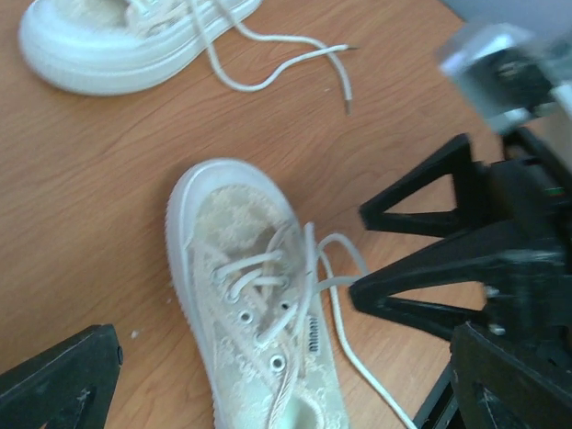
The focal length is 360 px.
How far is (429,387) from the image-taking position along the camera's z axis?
282 millimetres

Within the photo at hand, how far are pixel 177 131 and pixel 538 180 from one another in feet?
0.866

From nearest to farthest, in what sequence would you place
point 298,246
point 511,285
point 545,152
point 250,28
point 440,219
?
point 511,285 → point 545,152 → point 440,219 → point 298,246 → point 250,28

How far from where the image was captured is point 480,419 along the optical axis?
8.0 centimetres

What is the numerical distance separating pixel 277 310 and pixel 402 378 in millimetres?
133

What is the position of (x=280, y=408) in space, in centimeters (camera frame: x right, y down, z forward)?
(-0.3, 10.2, 18.6)

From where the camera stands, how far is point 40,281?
0.239m

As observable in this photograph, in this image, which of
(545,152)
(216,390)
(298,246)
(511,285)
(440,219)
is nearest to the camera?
(511,285)

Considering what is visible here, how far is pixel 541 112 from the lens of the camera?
13.4 cm

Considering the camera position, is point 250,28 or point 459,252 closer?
point 459,252

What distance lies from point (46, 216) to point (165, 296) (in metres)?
0.105

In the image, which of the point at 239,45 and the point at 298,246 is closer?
the point at 298,246

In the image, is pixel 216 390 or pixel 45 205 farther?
pixel 45 205

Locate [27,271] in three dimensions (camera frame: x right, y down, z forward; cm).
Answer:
(-17.6, 3.9, 24.0)

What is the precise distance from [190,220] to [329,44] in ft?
0.930

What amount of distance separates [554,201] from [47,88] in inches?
14.01

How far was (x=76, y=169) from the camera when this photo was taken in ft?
0.906

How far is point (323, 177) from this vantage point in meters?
0.333

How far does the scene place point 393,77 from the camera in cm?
41.3

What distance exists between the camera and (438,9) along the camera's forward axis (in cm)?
49.2

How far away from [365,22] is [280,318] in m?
0.387

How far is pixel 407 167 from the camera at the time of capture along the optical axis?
365mm

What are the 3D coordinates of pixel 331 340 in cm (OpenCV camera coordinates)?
(3.5, 9.7, 27.6)
